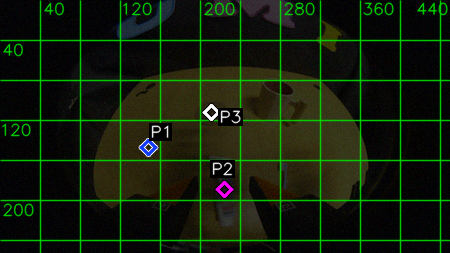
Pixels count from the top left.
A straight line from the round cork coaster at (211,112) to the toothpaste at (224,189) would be 22.3 cm long.
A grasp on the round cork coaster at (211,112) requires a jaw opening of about 9.2 cm.
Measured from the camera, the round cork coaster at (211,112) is 30.7 cm away.
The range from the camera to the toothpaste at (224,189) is 17.3 cm.
